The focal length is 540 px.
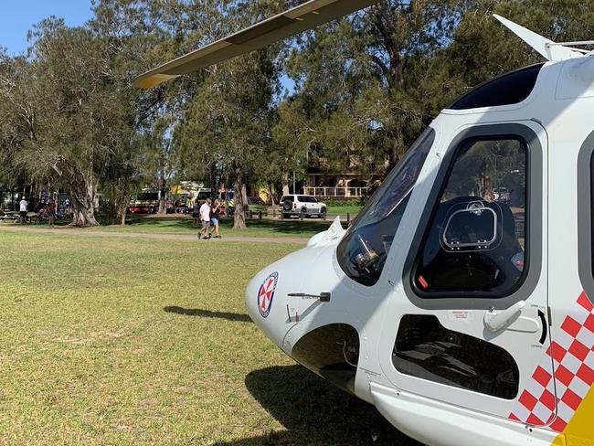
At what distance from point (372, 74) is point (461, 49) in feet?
12.9

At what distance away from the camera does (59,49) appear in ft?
98.0

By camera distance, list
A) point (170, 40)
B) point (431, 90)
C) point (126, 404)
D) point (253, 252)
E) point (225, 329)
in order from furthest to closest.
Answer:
point (170, 40), point (431, 90), point (253, 252), point (225, 329), point (126, 404)

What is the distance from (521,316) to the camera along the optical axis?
8.12 ft

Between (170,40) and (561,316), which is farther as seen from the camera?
(170,40)

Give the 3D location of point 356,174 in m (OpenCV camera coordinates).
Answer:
(2.63, -2.15, 23.73)

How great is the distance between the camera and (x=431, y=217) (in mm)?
2906

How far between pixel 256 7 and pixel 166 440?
25.0 metres

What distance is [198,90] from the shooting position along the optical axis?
90.2 feet

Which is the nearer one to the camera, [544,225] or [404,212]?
[544,225]

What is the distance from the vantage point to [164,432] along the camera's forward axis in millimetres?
4125

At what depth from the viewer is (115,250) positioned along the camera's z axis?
17531 millimetres

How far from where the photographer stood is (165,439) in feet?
13.2

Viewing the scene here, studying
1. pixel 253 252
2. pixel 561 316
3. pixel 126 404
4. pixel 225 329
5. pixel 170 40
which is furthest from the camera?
pixel 170 40

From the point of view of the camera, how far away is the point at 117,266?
13.6 meters

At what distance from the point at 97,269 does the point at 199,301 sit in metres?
4.98

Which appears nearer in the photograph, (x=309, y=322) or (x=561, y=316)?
(x=561, y=316)

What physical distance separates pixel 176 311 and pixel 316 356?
204 inches

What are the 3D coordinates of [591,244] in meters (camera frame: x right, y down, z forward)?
(1.30, 0.09, 2.38)

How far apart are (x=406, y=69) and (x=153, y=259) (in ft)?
48.5

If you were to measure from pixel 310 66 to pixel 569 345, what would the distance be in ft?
74.5

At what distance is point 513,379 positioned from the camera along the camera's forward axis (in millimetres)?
2502

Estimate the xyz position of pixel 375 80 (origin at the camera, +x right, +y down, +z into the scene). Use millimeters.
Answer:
(3385, -6157, 23359)
